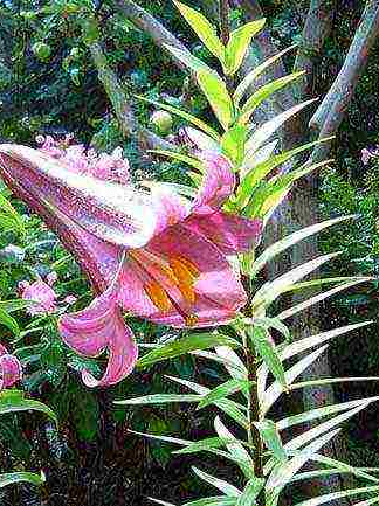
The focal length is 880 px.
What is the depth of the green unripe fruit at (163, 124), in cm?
257.8
